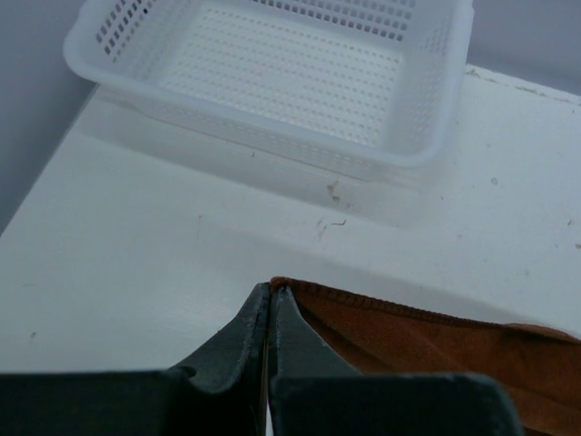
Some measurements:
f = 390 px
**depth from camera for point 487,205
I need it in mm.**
Around 420 mm.

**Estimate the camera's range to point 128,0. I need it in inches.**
Somewhere near 15.8 in.

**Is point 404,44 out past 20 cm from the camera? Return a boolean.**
True

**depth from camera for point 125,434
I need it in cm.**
Roughly 3.0 cm from the viewpoint.

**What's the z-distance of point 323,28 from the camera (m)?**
Depth: 0.498 m.

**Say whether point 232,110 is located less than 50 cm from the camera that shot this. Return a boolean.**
True

